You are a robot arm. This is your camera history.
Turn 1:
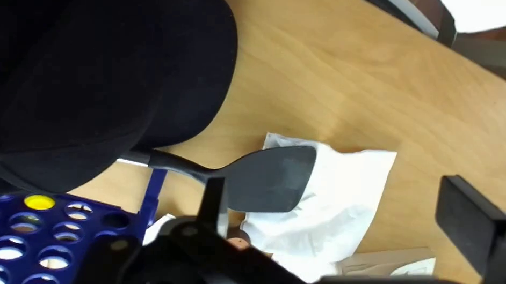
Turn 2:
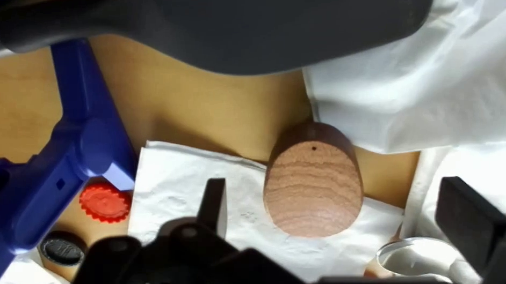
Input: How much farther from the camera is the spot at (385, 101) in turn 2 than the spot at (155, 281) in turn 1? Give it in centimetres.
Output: 7.8
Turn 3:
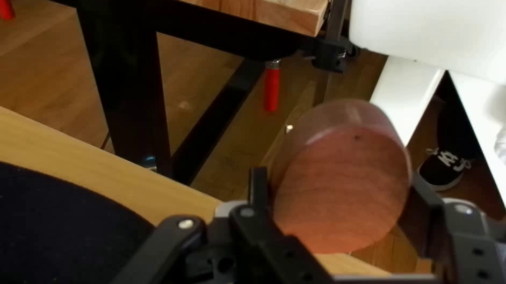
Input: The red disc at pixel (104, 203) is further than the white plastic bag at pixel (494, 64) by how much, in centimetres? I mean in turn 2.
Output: 7.7
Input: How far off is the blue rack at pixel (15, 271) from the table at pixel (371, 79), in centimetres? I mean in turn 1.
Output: 36.3
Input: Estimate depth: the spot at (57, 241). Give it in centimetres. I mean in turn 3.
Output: 15.3
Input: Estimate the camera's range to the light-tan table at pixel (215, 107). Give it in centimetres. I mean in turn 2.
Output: 20.9
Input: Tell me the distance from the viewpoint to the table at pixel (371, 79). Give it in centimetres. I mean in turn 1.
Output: 41.5
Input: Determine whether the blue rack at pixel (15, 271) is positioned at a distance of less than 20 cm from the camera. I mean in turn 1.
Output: no
